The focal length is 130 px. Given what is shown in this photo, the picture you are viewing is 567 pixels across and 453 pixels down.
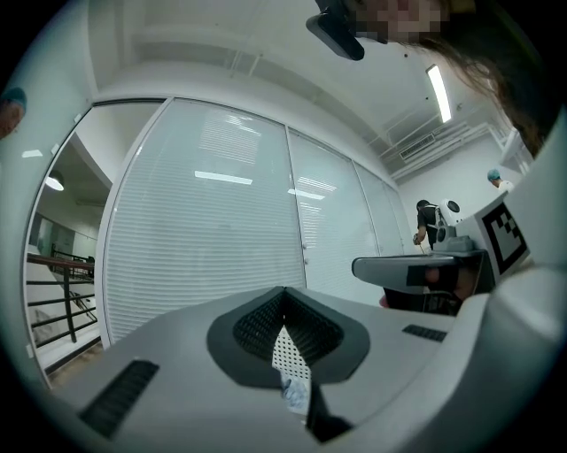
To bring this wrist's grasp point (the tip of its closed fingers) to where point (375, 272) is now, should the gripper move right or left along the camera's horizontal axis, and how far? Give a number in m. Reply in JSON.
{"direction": "right", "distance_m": 0.081}

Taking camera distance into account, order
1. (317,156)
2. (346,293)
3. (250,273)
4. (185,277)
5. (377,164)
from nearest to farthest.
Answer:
1. (185,277)
2. (250,273)
3. (346,293)
4. (317,156)
5. (377,164)

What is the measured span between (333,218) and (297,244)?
449mm

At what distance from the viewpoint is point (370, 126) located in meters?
2.057

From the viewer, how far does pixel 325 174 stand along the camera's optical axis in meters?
1.216

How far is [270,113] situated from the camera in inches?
44.47

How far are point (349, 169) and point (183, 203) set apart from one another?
177.5 cm

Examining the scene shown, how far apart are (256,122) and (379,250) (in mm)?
1851

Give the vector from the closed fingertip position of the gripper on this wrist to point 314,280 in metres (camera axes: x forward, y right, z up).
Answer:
(0.696, 0.188, -0.306)

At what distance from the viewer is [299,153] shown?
1.119 m

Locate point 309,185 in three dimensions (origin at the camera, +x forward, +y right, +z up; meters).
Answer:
(1.048, 0.213, 0.321)

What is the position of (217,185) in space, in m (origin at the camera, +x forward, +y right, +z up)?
(0.685, -0.366, 0.220)

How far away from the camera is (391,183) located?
255.7cm

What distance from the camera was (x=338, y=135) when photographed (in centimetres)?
176.8

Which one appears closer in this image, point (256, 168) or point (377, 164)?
point (256, 168)

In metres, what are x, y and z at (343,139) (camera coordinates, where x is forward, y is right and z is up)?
(1.807, 0.951, 1.360)

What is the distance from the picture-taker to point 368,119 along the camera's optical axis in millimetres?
1890

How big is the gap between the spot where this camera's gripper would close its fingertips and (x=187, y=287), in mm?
623

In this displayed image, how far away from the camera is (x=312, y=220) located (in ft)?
3.102

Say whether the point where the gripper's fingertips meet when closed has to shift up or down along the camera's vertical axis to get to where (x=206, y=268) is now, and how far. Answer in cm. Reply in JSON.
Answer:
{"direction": "down", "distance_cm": 15.1}

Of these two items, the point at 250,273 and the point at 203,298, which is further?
the point at 250,273

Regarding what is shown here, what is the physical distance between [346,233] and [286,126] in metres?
1.169

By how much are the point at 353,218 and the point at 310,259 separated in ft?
2.346

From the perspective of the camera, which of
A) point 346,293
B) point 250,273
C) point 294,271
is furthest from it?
point 346,293

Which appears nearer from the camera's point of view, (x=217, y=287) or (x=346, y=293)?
(x=217, y=287)

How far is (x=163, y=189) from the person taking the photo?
0.534 meters

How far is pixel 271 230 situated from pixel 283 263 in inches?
7.98
